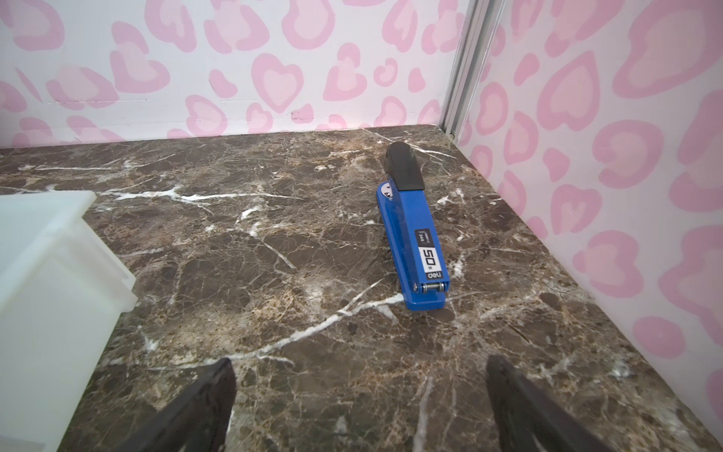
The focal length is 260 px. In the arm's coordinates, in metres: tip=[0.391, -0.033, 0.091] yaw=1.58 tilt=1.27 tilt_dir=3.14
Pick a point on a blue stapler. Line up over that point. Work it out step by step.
Blue stapler: at (414, 242)
Where the gripper would land: (353, 423)
Offset right in the picture ≈ 0.047 m
Offset up in the picture ≈ 0.102 m
Picture right, in the arm's axes = (cos(yaw), sin(yaw)) = (cos(1.58), sin(1.58)) = (-0.009, 1.000)
Picture up, in the arm's axes = (-sin(yaw), cos(yaw)) = (-1.000, -0.009)
Move = offset right · picture right + offset up · picture up = 0.047 · (-0.009, 1.000) + 0.102 · (-1.000, -0.009) = (-0.102, 0.046) m
Target = tip + move = (0.391, -0.033) + (-0.102, 0.046) = (0.289, 0.013) m
Length of the move = √((-0.102)² + 0.046²) = 0.112 m
Lined up to begin with (within 0.02 m)? 0.112 ≥ 0.02, so no
